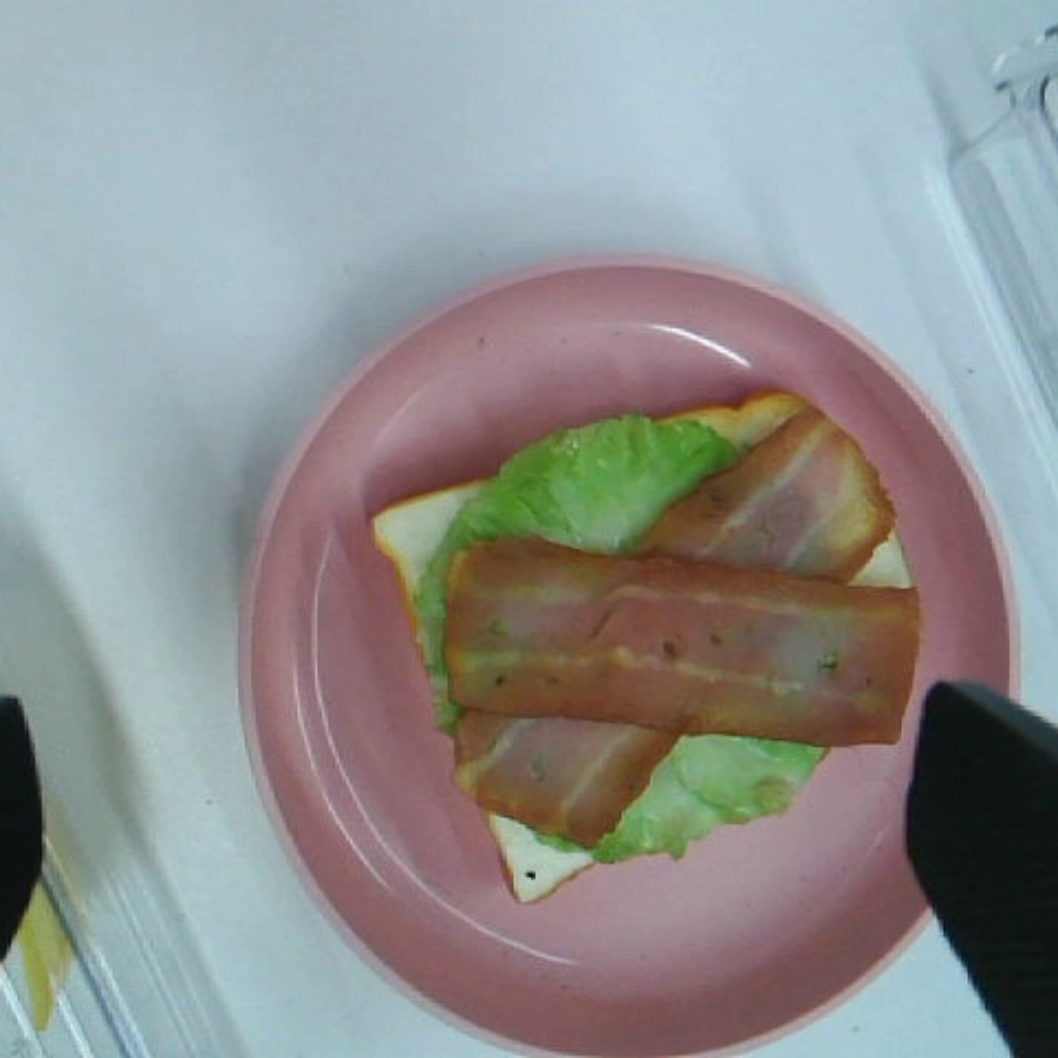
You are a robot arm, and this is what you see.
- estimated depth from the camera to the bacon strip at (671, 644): 281 mm
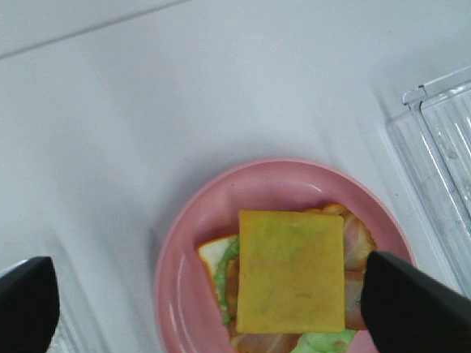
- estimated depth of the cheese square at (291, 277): 296 mm
